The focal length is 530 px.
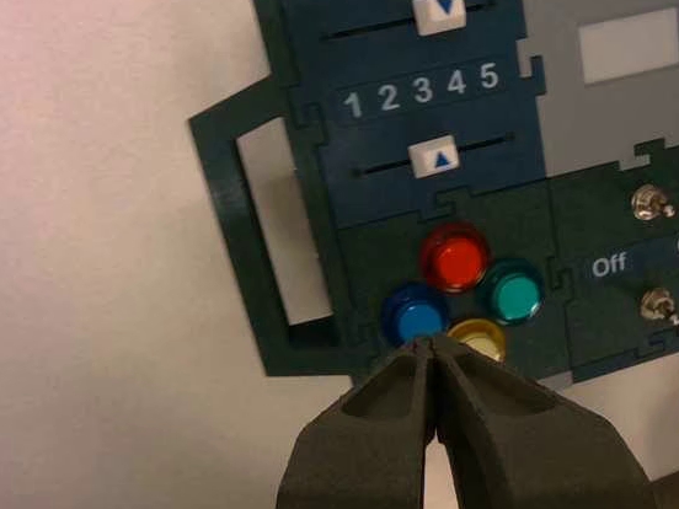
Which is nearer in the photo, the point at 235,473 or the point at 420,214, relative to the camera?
the point at 420,214

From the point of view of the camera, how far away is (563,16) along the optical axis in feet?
0.725

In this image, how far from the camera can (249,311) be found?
239mm

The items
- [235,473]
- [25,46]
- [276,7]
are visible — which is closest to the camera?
[276,7]

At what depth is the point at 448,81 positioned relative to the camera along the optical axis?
22.3 centimetres

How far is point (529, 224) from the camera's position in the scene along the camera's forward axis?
241 mm

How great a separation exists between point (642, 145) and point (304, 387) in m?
0.238

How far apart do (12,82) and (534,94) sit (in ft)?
0.855

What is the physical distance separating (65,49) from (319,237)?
17.2 cm

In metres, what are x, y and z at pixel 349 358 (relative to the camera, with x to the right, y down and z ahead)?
(0.005, 0.048, 0.248)

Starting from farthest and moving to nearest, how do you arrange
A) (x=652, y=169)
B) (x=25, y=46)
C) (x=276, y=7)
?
(x=25, y=46)
(x=652, y=169)
(x=276, y=7)

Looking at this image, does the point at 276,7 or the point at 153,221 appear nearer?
the point at 276,7

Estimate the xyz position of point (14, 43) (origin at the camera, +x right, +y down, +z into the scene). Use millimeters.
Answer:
(-163, -107, 286)

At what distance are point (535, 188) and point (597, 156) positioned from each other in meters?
0.033

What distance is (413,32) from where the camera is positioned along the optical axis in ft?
0.714

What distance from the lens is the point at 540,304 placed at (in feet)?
0.800

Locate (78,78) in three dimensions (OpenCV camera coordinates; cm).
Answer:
(-13.5, -9.2, 29.2)

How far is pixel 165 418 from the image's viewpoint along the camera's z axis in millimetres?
339

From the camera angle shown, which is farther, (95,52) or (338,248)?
(95,52)

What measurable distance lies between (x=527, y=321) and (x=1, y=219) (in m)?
0.283

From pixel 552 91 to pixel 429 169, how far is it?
2.74 inches

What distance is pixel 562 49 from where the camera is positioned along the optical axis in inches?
8.83

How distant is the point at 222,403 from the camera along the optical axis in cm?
34.0
